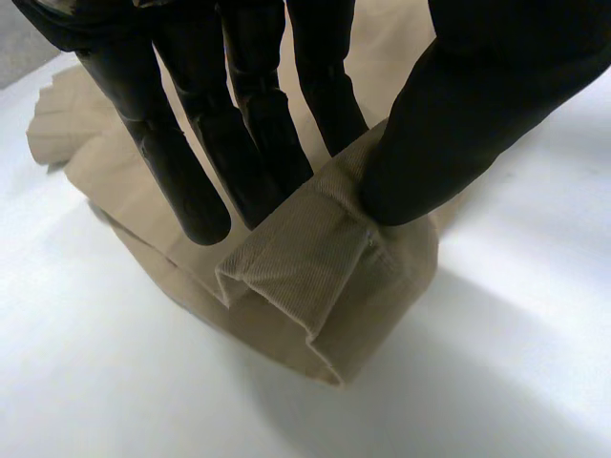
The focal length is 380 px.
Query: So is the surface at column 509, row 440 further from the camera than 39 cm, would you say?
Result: no
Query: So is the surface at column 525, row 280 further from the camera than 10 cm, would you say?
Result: yes
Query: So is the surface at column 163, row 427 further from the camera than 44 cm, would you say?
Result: no
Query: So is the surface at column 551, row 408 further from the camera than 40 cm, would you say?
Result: no
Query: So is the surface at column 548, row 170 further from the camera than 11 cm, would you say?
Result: yes
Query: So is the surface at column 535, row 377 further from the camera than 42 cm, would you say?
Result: no
